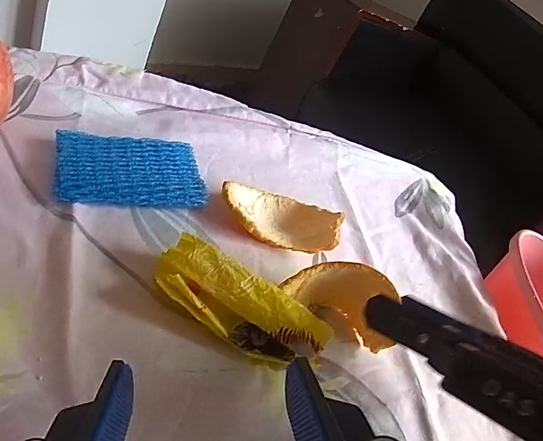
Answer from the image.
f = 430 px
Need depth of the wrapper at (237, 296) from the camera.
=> 198 mm.
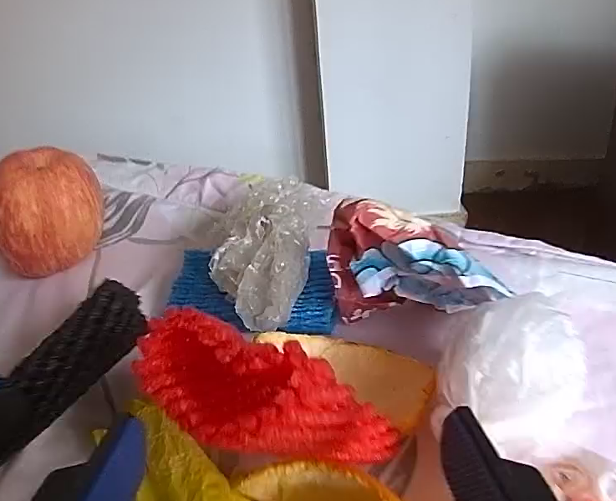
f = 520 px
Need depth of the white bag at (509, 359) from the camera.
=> 158 mm.
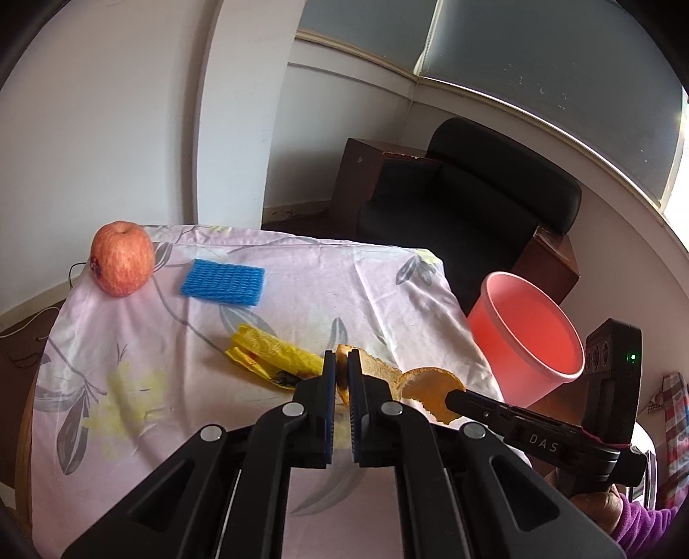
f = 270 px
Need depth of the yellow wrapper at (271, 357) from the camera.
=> 209 mm.
